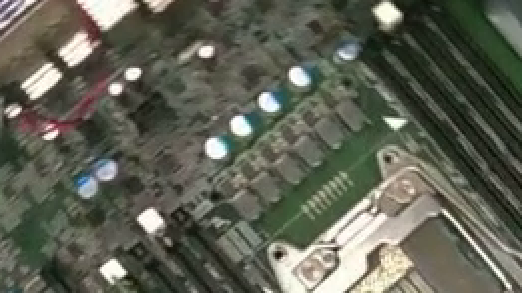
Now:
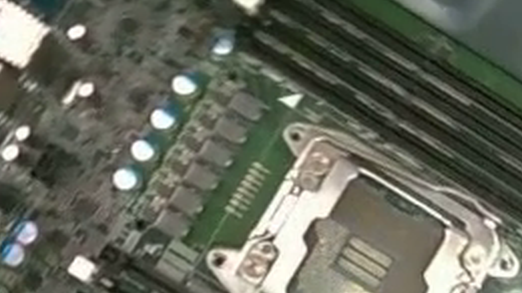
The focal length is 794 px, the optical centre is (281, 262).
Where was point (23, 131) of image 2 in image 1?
[133, 72]
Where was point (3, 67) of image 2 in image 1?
[137, 6]
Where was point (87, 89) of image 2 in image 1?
[206, 52]
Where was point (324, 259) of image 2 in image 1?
[380, 284]
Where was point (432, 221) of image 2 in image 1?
[494, 280]
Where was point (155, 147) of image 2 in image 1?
[253, 127]
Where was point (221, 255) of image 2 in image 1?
[283, 250]
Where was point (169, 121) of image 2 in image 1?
[274, 106]
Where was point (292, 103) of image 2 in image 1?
[395, 126]
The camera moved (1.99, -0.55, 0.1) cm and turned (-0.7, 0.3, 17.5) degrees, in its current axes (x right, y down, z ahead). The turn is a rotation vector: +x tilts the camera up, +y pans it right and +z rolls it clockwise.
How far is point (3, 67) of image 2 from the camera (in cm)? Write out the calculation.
Same point in image 1: (137, 6)
Lens distortion: small
Corrected for the turn = (137, 6) rotated by (0.7, -0.3, -17.5) degrees = (60, 51)
Disparity in x = 60 - 3 = 57 px
Pixels from centre = 60 - 281 = -221 px
Depth = (focal length * move right - pixels from centre * move ahead) / disparity = (794 * 1.99 - (-221) * 0.1) / 57 = (1580.06 - (-22.1)) / 57 = 1602.16 / 57 = 28.1 cm
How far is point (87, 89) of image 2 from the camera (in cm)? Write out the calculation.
Same point in image 1: (206, 52)
Lens distortion: small
Corrected for the turn = (206, 52) rotated by (0.7, -0.3, -17.5) degrees = (140, 75)
Disparity in x = 140 - 87 = 53 px
Pixels from centre = 140 - 281 = -141 px
Depth = (focal length * move right - pixels from centre * move ahead) / disparity = (794 * 1.99 - (-141) * 0.1) / 53 = (1580.06 - (-14.1)) / 53 = 1594.16 / 53 = 30.1 cm
